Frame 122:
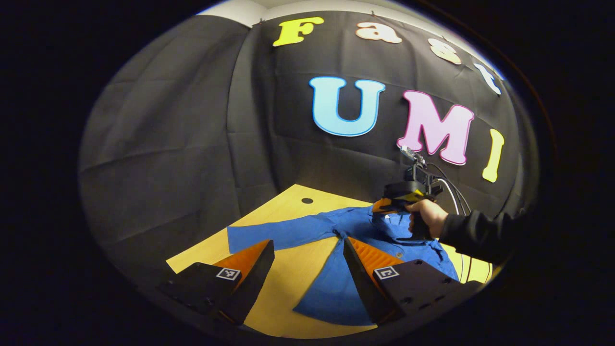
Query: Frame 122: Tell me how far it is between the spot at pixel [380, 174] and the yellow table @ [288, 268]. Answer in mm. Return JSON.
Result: {"answer_mm": 526}
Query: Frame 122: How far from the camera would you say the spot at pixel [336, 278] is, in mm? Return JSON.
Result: {"answer_mm": 268}
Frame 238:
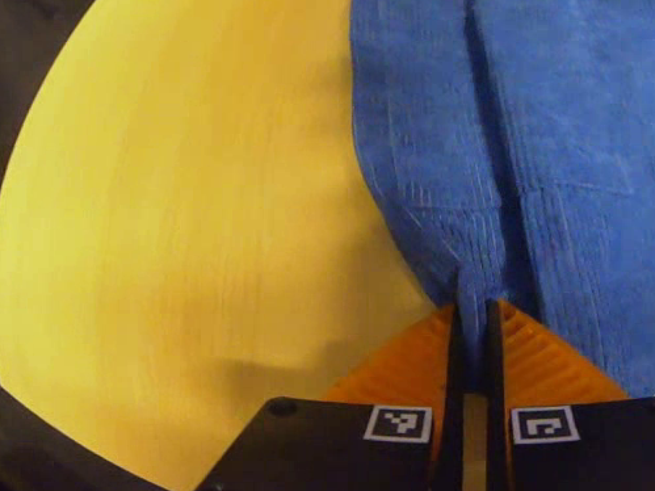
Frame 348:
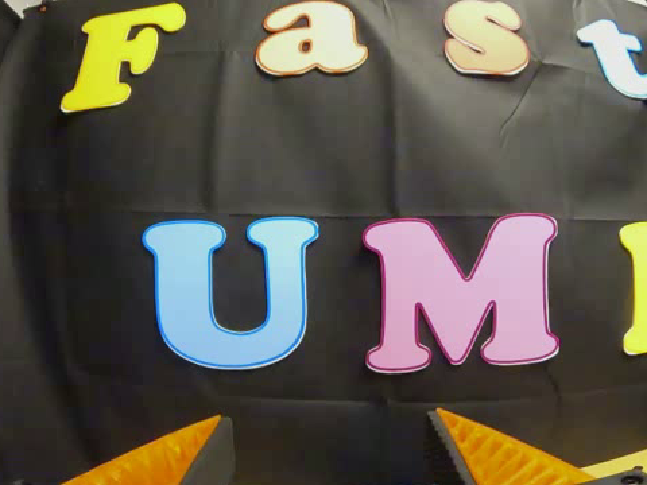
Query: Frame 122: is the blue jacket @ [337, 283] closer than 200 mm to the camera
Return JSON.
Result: {"answer": false}
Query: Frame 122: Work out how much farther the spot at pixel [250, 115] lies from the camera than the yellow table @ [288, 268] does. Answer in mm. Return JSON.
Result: {"answer_mm": 401}
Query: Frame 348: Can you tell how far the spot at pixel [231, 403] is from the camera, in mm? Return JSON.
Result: {"answer_mm": 719}
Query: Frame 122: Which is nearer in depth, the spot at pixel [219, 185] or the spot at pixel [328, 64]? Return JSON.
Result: {"answer": "spot at pixel [328, 64]"}
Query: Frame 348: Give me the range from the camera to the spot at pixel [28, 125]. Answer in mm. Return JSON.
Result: {"answer_mm": 783}
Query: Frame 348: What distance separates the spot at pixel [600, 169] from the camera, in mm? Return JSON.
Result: {"answer_mm": 710}
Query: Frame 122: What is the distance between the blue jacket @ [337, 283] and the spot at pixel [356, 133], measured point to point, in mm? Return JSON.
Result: {"answer_mm": 562}
